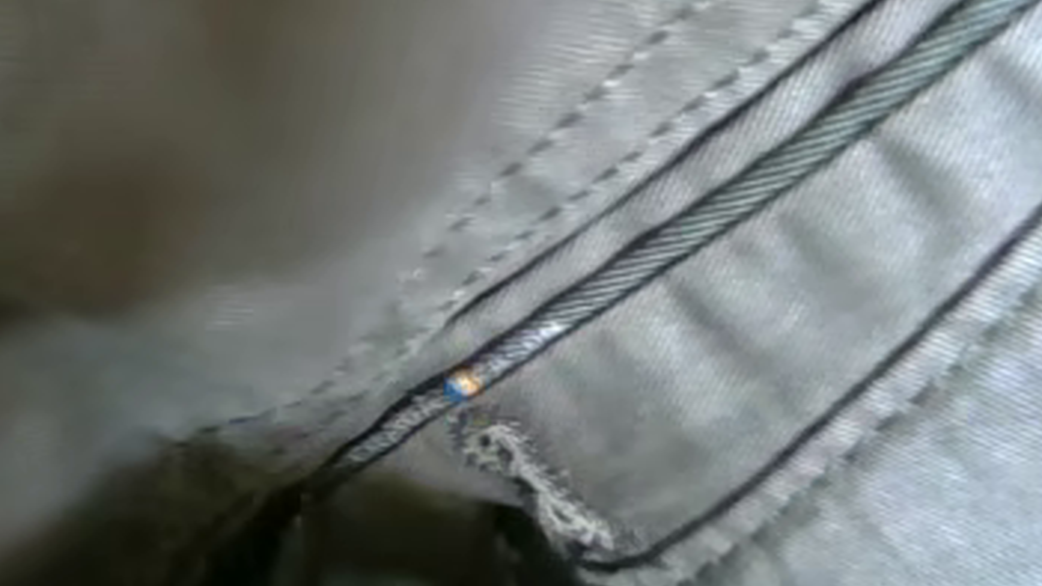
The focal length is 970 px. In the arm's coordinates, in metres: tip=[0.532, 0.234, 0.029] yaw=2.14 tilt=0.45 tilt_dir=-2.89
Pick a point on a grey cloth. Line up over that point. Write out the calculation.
Grey cloth: pixel (102, 34)
Going straight down, the gripper lands at: (390, 543)
Error right in the picture ~ -0.028 m
Error up in the picture ~ 0.049 m
Picture right, in the arm's axes = (cos(yaw), sin(yaw)) = (cos(2.14), sin(2.14)) = (-0.539, 0.842)
Picture up, in the arm's axes = (-sin(yaw), cos(yaw)) = (-0.842, -0.539)
Move = error right * picture right + error up * picture up = -0.028 * (-0.539, 0.842) + 0.049 * (-0.842, -0.539) = (-0.026, -0.050) m
Target = tip + move = (0.532, 0.234) + (-0.026, -0.050) = (0.506, 0.184) m
Distance to move = sqrt((-0.026)**2 + (-0.050)**2) = 0.056 m
Lined up before the move (within 0.02 m)? 0.056 >= 0.02, so no
